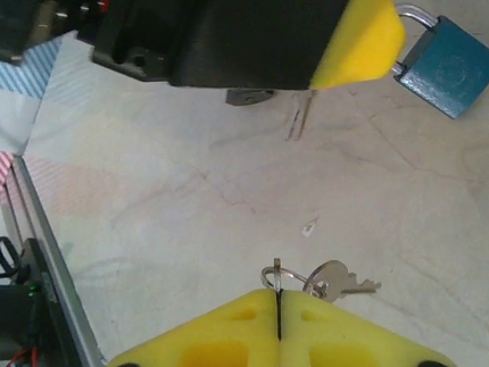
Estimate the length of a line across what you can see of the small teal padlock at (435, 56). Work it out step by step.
Actual size ≈ 2.4 cm
Opposite edges: (411, 91), (457, 26)
Apparent size = √((457 - 411)² + (91 - 26)²) = 80 px
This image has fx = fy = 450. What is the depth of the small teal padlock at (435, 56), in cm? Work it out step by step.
Depth = focal length · actual size / apparent size = 450 · 2.4 / 80 = 13.5 cm
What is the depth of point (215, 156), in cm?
25.7
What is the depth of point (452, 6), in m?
0.164
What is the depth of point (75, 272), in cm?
37.4
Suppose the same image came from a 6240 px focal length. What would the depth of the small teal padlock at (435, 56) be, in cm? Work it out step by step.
Depth = focal length · actual size / apparent size = 6240 · 2.4 / 80 = 187.2 cm
